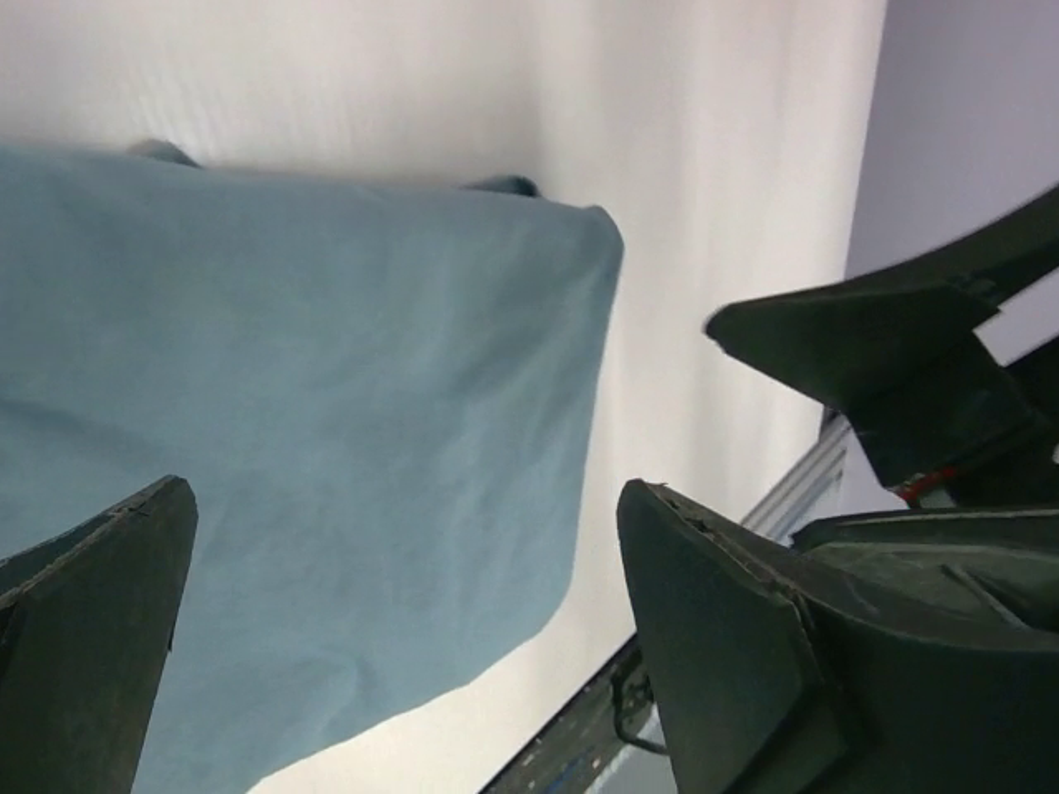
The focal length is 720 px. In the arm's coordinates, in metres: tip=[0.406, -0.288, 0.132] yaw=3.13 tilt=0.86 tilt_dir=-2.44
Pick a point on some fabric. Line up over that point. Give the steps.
Fabric: pixel (310, 343)
Where the gripper would land: (198, 372)
Gap right in the picture ≈ 0.037 m
Gap up in the picture ≈ 0.003 m
Picture right, in the arm's axes = (cos(yaw), sin(yaw)) = (cos(3.13), sin(3.13)) = (-1.000, 0.012)
Picture up, in the arm's axes = (-sin(yaw), cos(yaw)) = (-0.012, -1.000)
Move = gap right · picture right + gap up · picture up = 0.037 · (-1.000, 0.012) + 0.003 · (-0.012, -1.000) = (-0.037, -0.003) m
New position = tip + move = (0.406, -0.288) + (-0.037, -0.003) = (0.369, -0.291) m
Length of the move = √((-0.037)² + (-0.003)²) = 0.037 m
Lined up to begin with (within 0.02 m)? 0.037 ≥ 0.02, so no
